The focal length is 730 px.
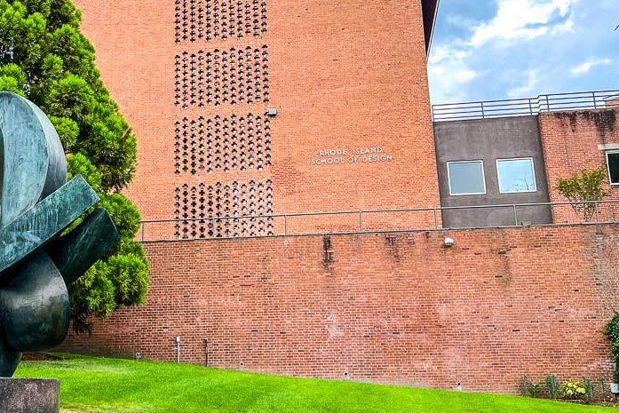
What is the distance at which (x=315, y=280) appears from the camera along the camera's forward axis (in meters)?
16.2

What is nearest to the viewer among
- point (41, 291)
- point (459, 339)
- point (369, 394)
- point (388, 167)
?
point (41, 291)

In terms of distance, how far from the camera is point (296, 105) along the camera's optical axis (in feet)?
68.5

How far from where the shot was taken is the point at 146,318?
16130 mm

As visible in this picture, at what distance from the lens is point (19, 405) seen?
258 inches

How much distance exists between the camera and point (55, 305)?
674 cm

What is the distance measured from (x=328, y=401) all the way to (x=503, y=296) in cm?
625

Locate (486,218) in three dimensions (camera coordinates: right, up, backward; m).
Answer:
(4.99, -0.33, -21.67)

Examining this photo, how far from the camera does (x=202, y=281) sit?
641 inches

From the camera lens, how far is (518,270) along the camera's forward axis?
16.0m

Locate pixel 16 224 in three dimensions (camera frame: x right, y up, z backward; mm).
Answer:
(-2720, -171, -6600)

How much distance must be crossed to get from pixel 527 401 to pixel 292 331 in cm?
490

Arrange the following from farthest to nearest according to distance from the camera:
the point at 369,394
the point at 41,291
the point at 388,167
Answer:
the point at 388,167 → the point at 369,394 → the point at 41,291

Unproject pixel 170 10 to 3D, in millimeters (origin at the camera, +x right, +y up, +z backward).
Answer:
(-4260, 6013, -21891)

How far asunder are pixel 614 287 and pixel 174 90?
12.6 metres

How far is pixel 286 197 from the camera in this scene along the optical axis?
20.4 meters

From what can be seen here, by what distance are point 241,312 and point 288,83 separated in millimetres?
7712

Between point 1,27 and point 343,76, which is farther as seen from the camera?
point 343,76

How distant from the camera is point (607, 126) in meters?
22.4

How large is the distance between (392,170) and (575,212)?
4.79 metres

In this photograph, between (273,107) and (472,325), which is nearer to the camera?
(472,325)

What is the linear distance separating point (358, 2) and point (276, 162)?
5.31m

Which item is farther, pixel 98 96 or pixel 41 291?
pixel 98 96
